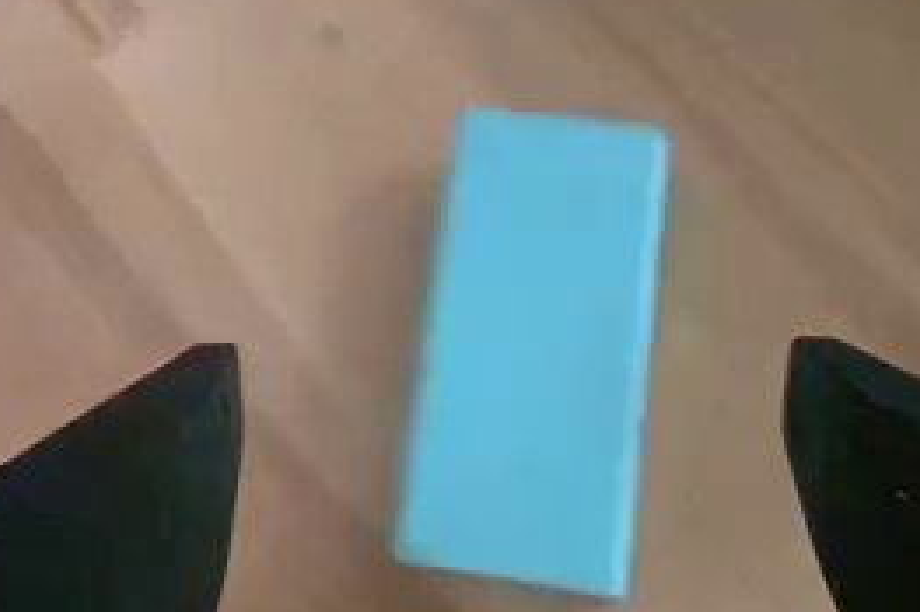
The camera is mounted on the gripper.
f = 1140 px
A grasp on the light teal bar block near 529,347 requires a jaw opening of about 2.9 cm.
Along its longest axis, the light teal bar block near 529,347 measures 6.1 cm.
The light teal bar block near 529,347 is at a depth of 14.7 cm.
